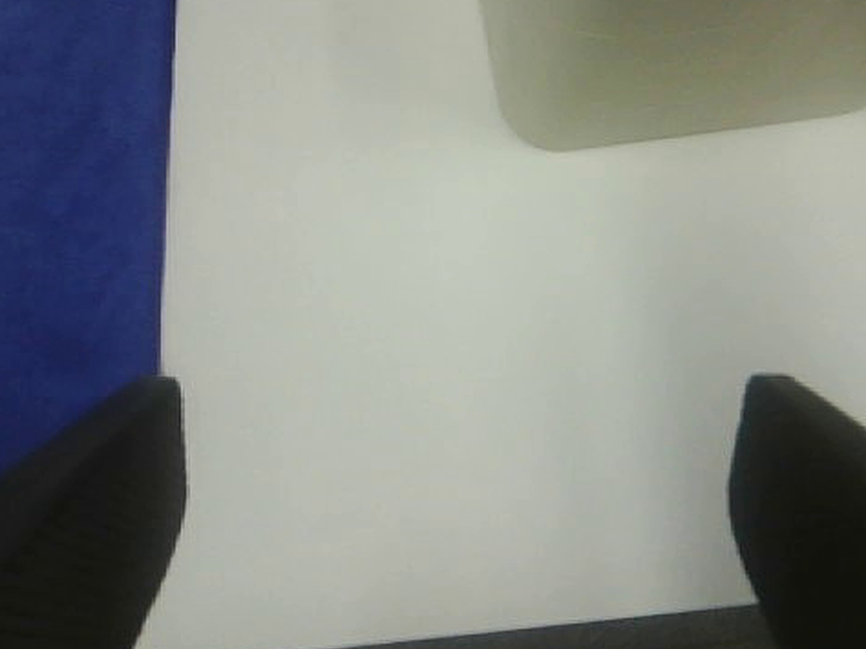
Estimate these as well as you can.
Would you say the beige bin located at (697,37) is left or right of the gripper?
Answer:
right
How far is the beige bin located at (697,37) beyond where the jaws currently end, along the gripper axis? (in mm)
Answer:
around 263 mm
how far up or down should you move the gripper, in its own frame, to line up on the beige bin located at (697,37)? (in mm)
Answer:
up: 4 mm
